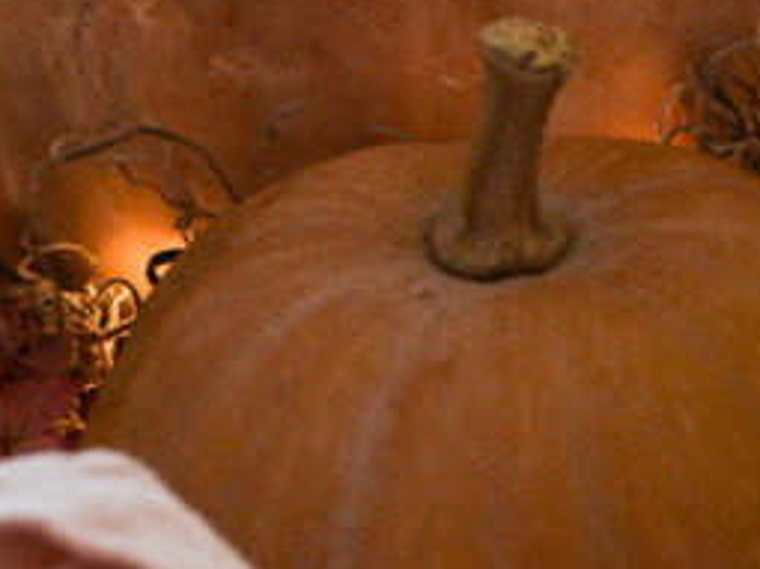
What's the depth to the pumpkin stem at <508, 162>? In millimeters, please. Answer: 675 mm
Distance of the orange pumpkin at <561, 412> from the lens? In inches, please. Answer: 25.8 in
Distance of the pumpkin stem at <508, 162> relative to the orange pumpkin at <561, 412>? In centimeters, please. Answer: 4.0 cm
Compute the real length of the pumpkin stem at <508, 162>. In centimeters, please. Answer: 3.7 cm
